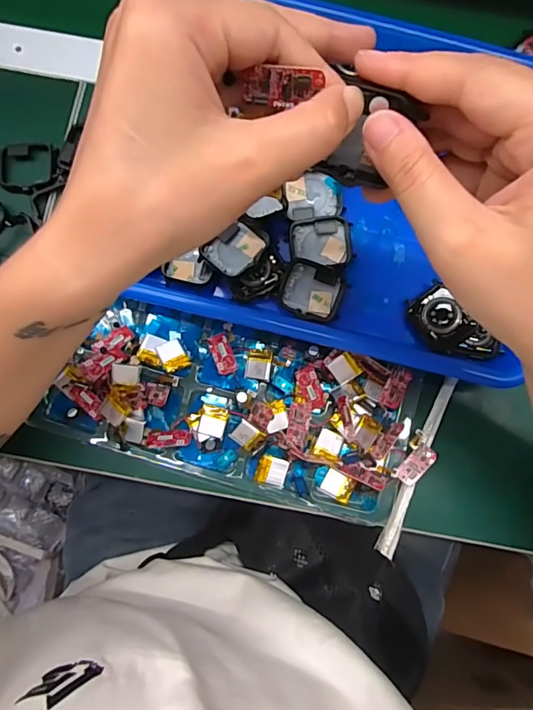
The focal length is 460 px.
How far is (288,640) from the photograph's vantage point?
315mm

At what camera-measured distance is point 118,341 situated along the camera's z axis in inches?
12.63

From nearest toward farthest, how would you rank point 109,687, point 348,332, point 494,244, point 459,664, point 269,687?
point 494,244
point 109,687
point 269,687
point 348,332
point 459,664

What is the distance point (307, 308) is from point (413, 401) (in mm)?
96

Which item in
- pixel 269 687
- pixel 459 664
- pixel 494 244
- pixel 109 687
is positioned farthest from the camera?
pixel 459 664

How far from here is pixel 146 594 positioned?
38.0 centimetres

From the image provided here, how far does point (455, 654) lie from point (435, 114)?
2.550 ft

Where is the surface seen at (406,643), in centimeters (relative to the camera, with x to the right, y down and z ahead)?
(11.6, 24.0, 38.4)

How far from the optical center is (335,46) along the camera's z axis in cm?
17.5

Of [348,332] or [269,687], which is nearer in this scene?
[269,687]

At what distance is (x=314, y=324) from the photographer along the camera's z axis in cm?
32.2

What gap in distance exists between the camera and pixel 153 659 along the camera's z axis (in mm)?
244

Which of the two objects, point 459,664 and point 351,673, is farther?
point 459,664

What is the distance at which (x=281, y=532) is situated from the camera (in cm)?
42.7

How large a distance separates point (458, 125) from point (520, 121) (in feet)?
0.10

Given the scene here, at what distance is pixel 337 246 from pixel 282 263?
0.04m

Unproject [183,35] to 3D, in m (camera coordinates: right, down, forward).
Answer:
(-0.024, -0.091, 0.131)

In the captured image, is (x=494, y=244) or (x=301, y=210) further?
(x=301, y=210)

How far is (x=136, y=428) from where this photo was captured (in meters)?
0.32

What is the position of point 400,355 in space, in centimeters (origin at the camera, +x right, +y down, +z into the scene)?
(9.4, 0.0, 32.7)

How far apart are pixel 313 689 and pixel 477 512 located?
160 millimetres

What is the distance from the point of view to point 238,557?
44.8cm

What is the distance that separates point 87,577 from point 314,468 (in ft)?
0.88
